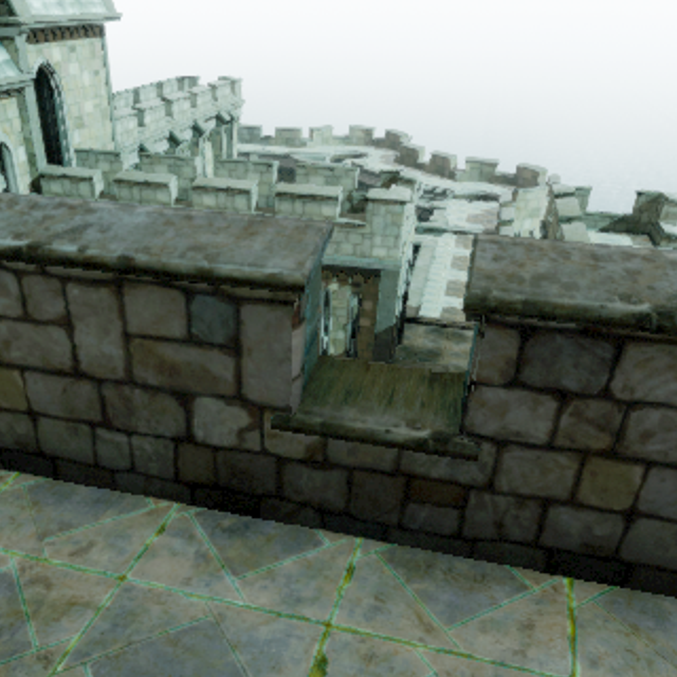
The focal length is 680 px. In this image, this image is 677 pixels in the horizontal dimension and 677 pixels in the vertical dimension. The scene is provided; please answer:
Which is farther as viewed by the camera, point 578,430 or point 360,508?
point 360,508

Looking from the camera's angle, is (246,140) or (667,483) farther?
(246,140)

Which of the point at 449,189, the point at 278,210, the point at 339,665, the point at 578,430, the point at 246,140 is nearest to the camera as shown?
the point at 339,665

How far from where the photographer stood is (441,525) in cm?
393

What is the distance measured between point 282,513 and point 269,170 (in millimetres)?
22543

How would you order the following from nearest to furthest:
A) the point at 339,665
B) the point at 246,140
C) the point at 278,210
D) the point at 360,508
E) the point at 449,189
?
the point at 339,665, the point at 360,508, the point at 278,210, the point at 449,189, the point at 246,140

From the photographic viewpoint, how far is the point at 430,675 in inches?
125

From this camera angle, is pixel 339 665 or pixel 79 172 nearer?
pixel 339 665

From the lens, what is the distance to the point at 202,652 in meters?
3.19

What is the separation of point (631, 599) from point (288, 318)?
2.46 meters

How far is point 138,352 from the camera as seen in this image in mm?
3854

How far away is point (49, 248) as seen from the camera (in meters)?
3.68

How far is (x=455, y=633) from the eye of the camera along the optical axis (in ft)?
11.3

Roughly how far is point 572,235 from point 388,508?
17195 mm

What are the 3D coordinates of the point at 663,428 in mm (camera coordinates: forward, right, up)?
(3430, 1565, -462)

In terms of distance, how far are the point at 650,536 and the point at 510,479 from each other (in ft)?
2.61

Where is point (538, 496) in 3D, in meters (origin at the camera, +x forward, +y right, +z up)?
(3.73, 1.08, -0.88)

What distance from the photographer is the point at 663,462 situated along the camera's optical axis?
3.51m

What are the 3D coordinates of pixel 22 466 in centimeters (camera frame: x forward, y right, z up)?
(441, -219, -88)

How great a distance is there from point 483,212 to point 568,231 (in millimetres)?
25318

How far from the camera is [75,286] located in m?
3.75

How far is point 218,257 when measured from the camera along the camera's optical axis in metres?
3.62

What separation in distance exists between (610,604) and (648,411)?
3.78ft
